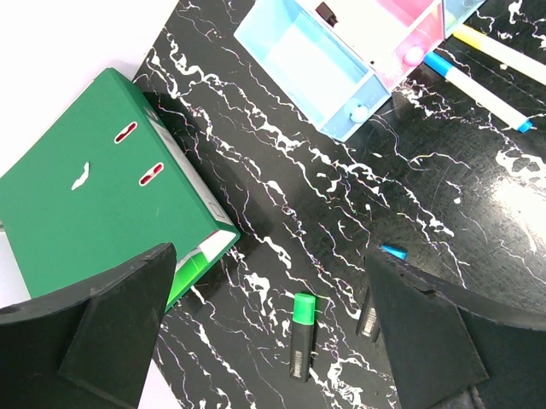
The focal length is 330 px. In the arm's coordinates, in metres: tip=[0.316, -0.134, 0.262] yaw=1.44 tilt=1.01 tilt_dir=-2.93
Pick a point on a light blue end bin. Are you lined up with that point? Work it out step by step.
Light blue end bin: pixel (328, 83)
Where the gripper would land if lowered vertically: (377, 237)
Offset right in the picture ≈ -0.054 m
Offset up in the picture ≈ 0.185 m
Picture right, in the arm's axes = (cos(yaw), sin(yaw)) = (cos(1.44), sin(1.44)) = (0.130, 0.991)
Picture up, in the arm's axes = (-sin(yaw), cos(yaw)) = (-0.991, 0.130)
Move = offset right · picture right + offset up · picture up = -0.054 · (0.130, 0.991) + 0.185 · (-0.991, 0.130) = (-0.190, -0.029) m
Goal = tip + move = (0.316, -0.134) + (-0.190, -0.029) = (0.126, -0.163) m
Distance to move = √((-0.190)² + (-0.029)²) = 0.192 m
Lined up (within 0.02 m)? 0.192 ≥ 0.02, so no
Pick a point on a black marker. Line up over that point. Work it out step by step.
Black marker: pixel (304, 302)
Where the gripper would land if lowered vertically: (377, 237)
Offset right in the picture ≈ -0.082 m
Offset up in the picture ≈ -0.078 m
Picture right, in the arm's axes = (cos(yaw), sin(yaw)) = (cos(1.44), sin(1.44)) = (0.130, 0.991)
Picture up, in the arm's axes = (-sin(yaw), cos(yaw)) = (-0.991, 0.130)
Move = offset right · picture right + offset up · picture up = -0.082 · (0.130, 0.991) + (-0.078) · (-0.991, 0.130) = (0.067, -0.091) m
Goal = tip + move = (0.316, -0.134) + (0.067, -0.091) = (0.383, -0.225) m
Distance to move = √(0.067² + (-0.091)²) = 0.113 m
Lined up to begin with (within 0.02 m)? 0.113 ≥ 0.02, so no
